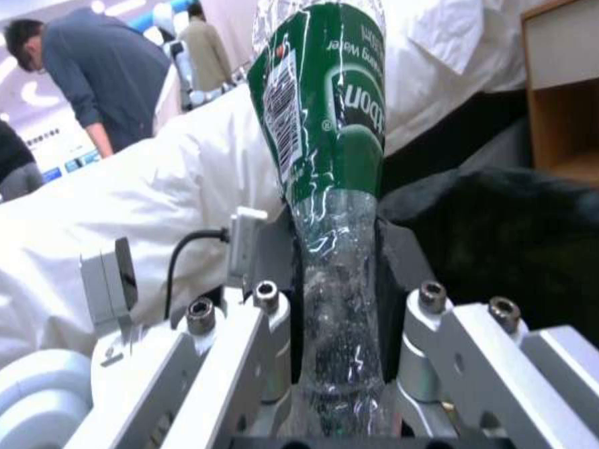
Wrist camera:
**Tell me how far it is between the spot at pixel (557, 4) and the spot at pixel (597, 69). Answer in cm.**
~15.6 cm

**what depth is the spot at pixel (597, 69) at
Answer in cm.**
I'd say 79.0 cm.

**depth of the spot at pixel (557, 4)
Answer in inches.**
Its depth is about 32.1 in.

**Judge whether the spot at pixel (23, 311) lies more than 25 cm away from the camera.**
yes

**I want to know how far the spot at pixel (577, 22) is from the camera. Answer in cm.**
Roughly 79.4 cm.

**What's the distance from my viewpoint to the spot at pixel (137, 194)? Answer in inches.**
That's 22.6 in.

